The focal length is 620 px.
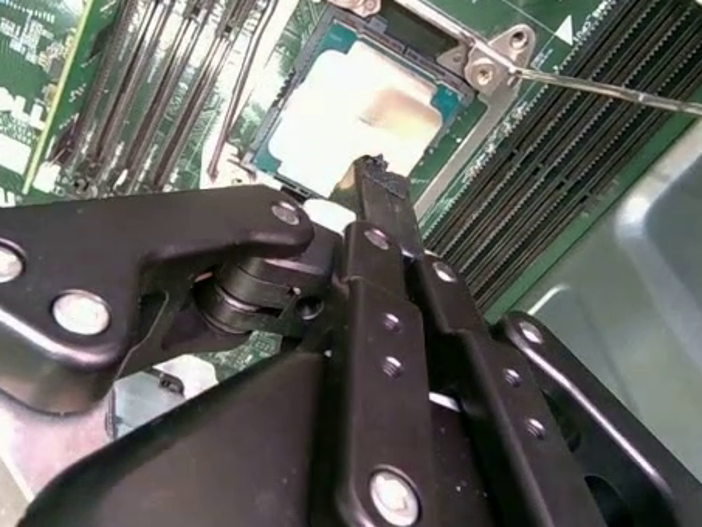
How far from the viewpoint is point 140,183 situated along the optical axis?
0.200m

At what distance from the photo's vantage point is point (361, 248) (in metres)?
0.118

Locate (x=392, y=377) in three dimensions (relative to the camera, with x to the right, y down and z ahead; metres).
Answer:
(0.006, 0.015, 0.083)

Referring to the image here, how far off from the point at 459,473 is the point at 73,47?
0.132 meters

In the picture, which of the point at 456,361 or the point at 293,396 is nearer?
the point at 293,396

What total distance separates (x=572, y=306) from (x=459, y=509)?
0.488 ft

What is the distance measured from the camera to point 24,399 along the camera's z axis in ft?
0.220

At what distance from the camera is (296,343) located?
0.120 meters

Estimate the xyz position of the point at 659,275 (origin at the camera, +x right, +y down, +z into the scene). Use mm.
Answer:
(91, 3, 186)

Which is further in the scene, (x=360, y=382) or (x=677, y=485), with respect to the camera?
(x=677, y=485)

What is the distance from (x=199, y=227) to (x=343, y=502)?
0.052m

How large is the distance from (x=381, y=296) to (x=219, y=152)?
0.115 metres

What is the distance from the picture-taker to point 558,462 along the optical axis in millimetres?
85

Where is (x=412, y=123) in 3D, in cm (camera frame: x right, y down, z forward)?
(1.9, -4.2, 18.5)

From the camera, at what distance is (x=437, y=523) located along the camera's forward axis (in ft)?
0.214

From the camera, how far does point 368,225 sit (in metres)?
0.128

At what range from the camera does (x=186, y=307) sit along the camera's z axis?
11.1 cm

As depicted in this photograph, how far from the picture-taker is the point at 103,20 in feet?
0.513

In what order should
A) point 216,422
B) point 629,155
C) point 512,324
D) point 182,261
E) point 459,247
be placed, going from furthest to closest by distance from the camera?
point 459,247, point 629,155, point 512,324, point 182,261, point 216,422

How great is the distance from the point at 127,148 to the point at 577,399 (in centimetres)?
15.1

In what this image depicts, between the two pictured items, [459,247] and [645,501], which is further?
[459,247]

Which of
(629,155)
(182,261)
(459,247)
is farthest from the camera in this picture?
(459,247)

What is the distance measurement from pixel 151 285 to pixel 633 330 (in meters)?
0.147
